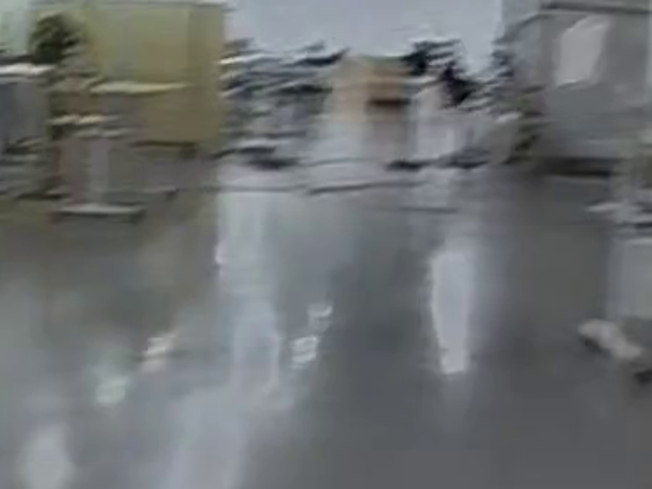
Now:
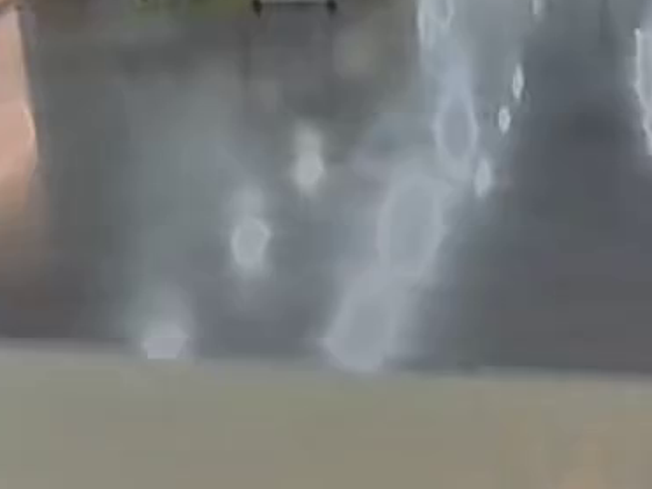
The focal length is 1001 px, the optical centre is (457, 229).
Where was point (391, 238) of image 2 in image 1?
[189, 444]
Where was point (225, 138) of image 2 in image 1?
[26, 344]
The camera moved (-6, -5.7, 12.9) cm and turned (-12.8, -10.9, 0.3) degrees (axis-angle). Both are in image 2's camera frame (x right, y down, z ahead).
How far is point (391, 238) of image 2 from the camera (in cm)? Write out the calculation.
Match in image 1: (189, 444)
Lens distortion: too large to triangulate
Depth ≈ 251.8 cm
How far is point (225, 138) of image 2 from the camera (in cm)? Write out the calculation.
Match in image 1: (26, 344)
Lens distortion: too large to triangulate
Depth ≈ 330.8 cm
